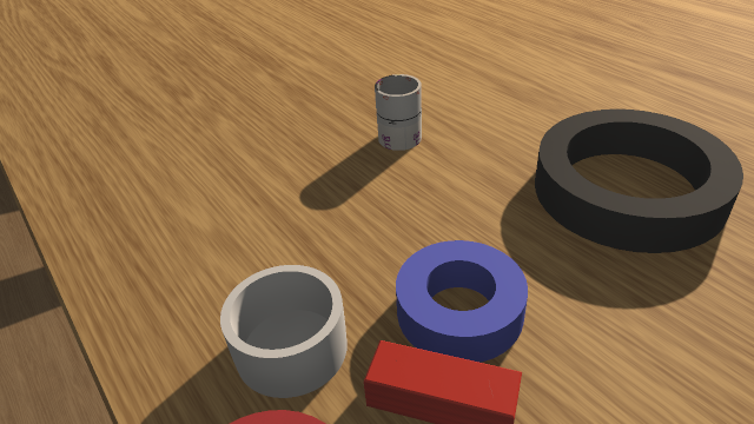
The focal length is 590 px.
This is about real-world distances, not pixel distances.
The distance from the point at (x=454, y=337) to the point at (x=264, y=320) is 9.4 cm.
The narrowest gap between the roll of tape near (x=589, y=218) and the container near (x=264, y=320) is 13.6 cm.
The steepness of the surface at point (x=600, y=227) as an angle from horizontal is 90°.
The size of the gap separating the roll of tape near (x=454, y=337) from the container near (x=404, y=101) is 11.4 cm.
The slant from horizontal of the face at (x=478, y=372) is 0°.
